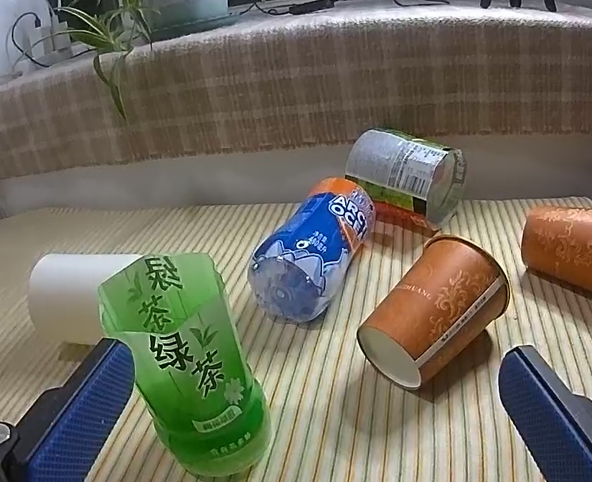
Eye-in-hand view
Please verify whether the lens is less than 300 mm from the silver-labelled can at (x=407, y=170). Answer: No.
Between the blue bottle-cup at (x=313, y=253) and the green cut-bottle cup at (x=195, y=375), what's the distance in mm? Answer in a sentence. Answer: A straight line from the blue bottle-cup at (x=313, y=253) to the green cut-bottle cup at (x=195, y=375) would be 149 mm long.
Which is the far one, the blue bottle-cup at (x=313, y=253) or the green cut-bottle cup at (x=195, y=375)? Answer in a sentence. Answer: Ranking the blue bottle-cup at (x=313, y=253) and the green cut-bottle cup at (x=195, y=375) by depth, the farther comes out as the blue bottle-cup.
